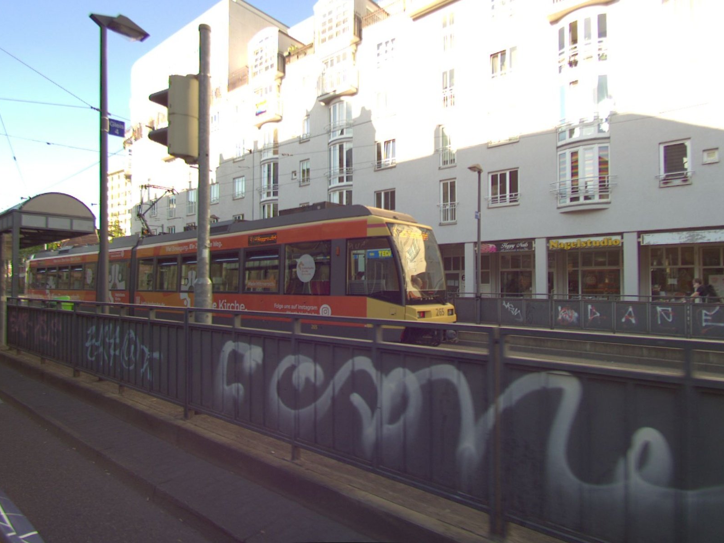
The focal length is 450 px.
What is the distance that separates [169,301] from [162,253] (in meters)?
1.74

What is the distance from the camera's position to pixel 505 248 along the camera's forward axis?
2064 centimetres

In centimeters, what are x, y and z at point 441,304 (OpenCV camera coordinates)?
(178, 72, 1021)

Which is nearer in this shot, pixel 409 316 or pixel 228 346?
pixel 409 316

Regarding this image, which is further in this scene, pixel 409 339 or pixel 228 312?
pixel 228 312

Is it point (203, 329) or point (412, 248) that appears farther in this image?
point (203, 329)

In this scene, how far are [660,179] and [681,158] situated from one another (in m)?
0.96

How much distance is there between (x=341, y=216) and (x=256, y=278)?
503 centimetres

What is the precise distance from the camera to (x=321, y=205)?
11.0m

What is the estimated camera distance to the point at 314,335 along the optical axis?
10509 mm

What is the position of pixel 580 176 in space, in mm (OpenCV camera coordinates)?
(8713, -3679, 18265)

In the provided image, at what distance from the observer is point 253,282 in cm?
1431

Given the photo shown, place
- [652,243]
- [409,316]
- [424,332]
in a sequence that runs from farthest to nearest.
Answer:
[652,243], [424,332], [409,316]

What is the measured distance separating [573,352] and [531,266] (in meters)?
13.9

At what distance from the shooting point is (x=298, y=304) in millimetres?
10830

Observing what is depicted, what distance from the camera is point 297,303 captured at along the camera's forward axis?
10.8m

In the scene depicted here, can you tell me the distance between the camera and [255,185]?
31913mm

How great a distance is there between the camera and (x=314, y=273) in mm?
10549

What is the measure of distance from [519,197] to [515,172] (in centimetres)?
112

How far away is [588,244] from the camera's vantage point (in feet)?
60.3

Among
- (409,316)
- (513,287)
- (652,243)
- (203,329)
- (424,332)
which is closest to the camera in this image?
(409,316)

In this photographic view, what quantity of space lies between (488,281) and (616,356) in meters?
15.3

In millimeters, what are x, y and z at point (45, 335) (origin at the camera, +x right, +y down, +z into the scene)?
(-4585, 905, 6409)
